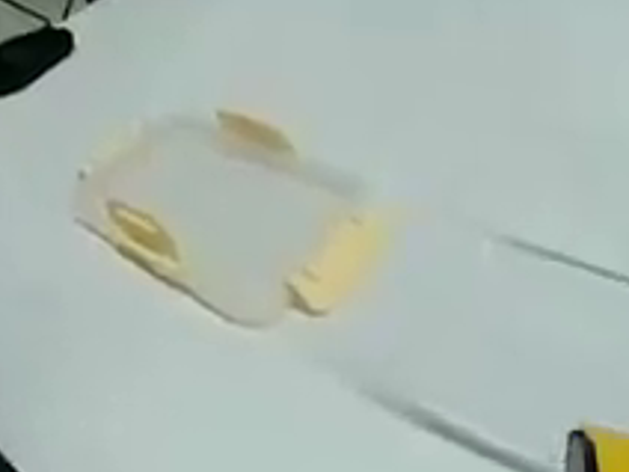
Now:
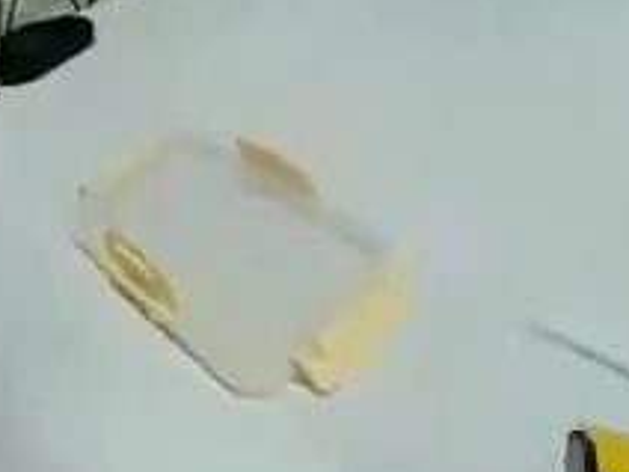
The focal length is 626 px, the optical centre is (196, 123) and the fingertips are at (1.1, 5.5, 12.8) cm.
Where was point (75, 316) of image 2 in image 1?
[85, 281]
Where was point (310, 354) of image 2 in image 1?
[302, 279]
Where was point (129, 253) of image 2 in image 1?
[132, 217]
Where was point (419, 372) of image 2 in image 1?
[403, 286]
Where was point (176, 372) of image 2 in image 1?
[181, 315]
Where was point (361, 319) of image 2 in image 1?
[346, 248]
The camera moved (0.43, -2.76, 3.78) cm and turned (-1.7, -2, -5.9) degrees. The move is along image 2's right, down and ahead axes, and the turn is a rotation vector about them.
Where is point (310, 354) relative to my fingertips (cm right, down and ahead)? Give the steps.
Same point in image 1: (302, 279)
Lens distortion: too large to triangulate
Estimated depth ~ 26.6 cm
Right of the camera ~ 5.1 cm
Down from the camera ~ 10.4 cm
Offset = (right, down, depth) - fingertips = (5.1, 10.4, 26.6) - (1.1, 5.5, 12.8) = (4.0, 4.9, 13.8) cm
If I closed now, would that point be between the fingertips? no
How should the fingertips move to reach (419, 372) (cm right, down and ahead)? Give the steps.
Same point in image 1: (403, 286)
Lens distortion: too large to triangulate
Estimated depth ~ 24.7 cm
Right of the camera ~ 9.8 cm
Down from the camera ~ 10.9 cm
Offset = (right, down, depth) - fingertips = (9.8, 10.9, 24.7) - (1.1, 5.5, 12.8) = (8.7, 5.4, 11.9) cm
If I closed now, would that point be between the fingertips? no
